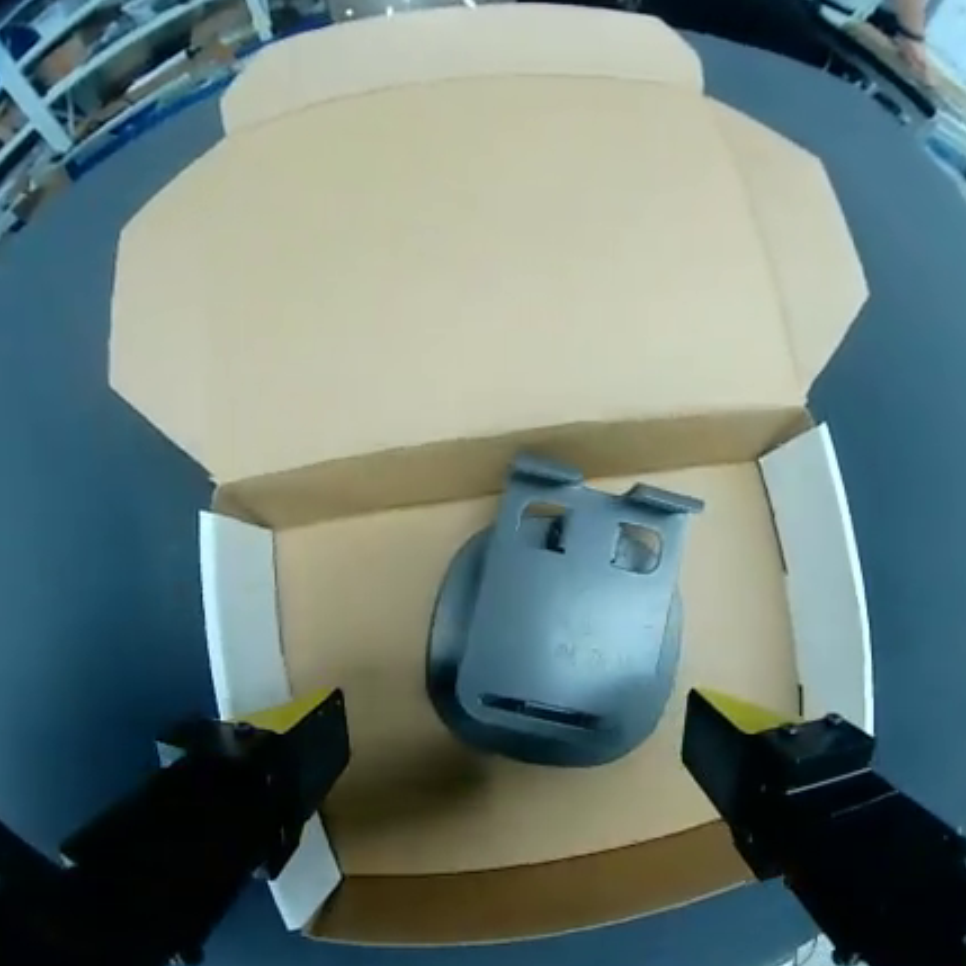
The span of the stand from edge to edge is 0.09 meters.
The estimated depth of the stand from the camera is 0.14 meters.
